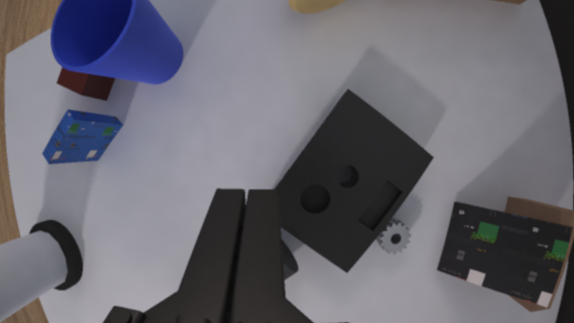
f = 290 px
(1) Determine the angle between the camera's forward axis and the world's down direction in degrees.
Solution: About 4 degrees.
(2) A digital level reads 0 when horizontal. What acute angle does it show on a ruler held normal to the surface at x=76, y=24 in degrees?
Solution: About 6 degrees.
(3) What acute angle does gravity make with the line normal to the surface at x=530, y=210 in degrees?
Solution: About 90 degrees.
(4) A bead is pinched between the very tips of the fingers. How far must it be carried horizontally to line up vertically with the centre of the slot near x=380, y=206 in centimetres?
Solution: About 8.7 centimetres.
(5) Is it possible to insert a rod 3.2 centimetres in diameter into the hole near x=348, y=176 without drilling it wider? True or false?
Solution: False.
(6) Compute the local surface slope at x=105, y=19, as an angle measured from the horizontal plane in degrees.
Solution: About 84 degrees.
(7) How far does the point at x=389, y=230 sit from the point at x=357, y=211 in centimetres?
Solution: About 4.1 centimetres.
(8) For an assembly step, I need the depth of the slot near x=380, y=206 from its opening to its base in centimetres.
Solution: About 0.8 centimetres.
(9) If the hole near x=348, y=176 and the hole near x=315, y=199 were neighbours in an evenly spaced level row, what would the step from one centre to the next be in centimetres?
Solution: About 3.1 centimetres.
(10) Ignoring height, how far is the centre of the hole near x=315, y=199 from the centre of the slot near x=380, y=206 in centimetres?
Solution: About 5.4 centimetres.
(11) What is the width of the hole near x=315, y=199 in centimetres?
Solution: About 2.4 centimetres.
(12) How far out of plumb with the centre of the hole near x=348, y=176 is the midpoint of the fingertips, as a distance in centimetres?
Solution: About 5.6 centimetres.
